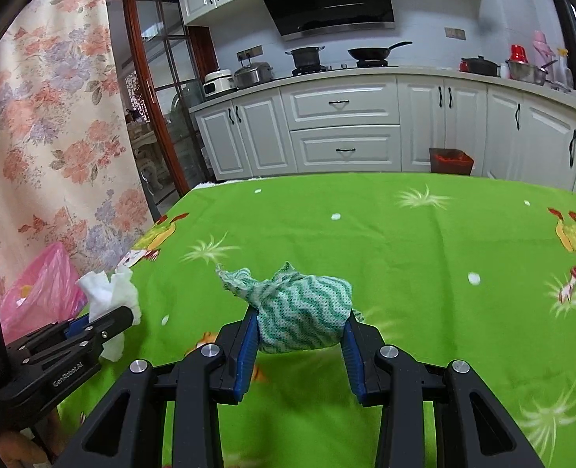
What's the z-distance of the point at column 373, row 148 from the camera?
It's 142.4 cm away.

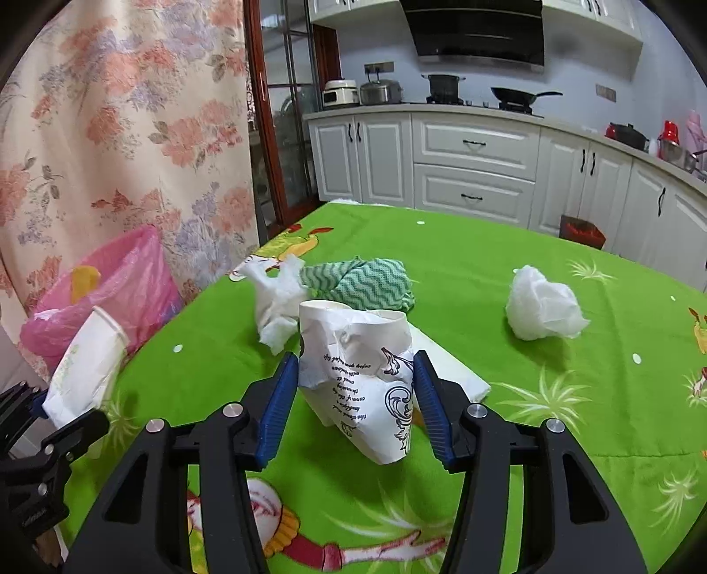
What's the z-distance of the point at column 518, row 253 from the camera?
It's 27.2 cm away.

